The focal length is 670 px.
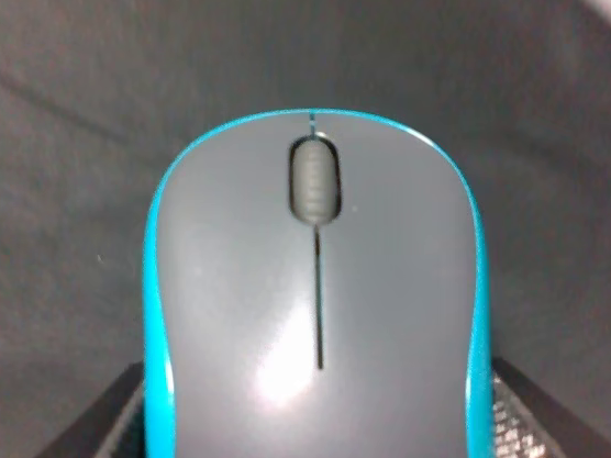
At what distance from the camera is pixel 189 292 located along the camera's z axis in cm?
10.3

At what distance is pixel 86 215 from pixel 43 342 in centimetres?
3.3

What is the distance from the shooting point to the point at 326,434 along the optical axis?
9.3 cm

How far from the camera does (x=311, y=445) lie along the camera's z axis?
9.2 centimetres

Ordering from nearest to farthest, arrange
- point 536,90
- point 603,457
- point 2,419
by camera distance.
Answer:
point 603,457
point 2,419
point 536,90

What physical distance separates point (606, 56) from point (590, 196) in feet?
0.132

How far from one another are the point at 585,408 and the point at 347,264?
10.0 centimetres

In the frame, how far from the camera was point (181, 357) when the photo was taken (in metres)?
0.100

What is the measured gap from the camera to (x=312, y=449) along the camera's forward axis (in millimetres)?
92

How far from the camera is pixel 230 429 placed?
0.094 metres

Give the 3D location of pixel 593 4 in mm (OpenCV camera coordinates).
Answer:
(81, -63, 191)

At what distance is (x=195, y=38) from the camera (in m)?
0.182

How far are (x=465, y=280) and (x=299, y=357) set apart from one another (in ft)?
0.098

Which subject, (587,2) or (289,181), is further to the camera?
(587,2)

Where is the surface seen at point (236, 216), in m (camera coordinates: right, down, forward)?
(-0.011, -0.002, 0.108)

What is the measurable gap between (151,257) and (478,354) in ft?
0.179

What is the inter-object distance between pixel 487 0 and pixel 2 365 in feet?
0.526

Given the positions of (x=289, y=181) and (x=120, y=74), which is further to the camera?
(x=120, y=74)

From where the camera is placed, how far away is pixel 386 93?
183 mm

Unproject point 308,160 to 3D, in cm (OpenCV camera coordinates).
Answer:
(0.0, -1.1, 11.2)

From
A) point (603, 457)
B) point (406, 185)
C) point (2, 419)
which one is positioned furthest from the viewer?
point (2, 419)

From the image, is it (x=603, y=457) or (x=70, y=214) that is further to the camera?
(x=70, y=214)

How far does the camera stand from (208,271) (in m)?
0.104
